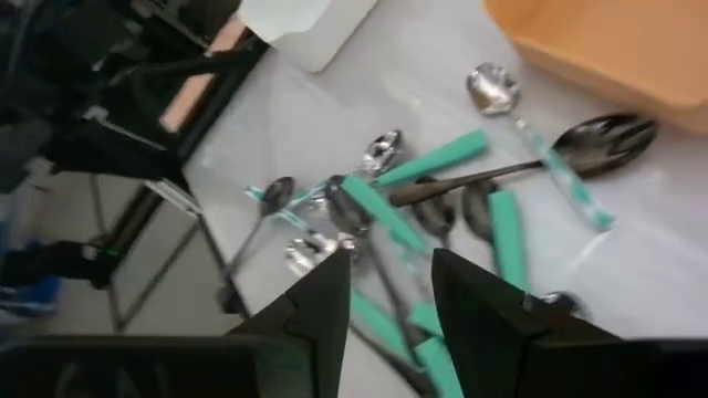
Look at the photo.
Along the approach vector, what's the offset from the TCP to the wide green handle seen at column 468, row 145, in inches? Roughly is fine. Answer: around 9 inches
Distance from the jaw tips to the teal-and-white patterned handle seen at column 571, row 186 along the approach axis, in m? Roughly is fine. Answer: around 0.16 meters
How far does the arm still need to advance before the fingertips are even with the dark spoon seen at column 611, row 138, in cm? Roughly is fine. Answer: around 15 centimeters
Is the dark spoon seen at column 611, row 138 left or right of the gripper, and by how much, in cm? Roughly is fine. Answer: right 17 centimeters
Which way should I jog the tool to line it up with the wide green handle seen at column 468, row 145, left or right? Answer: right
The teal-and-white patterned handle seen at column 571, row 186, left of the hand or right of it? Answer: right
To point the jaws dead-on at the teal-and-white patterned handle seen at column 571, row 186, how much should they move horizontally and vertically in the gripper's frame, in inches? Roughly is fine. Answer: right 6 inches; down 1 inch
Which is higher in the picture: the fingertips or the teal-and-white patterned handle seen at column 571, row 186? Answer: the teal-and-white patterned handle seen at column 571, row 186
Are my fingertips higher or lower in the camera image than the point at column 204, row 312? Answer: higher
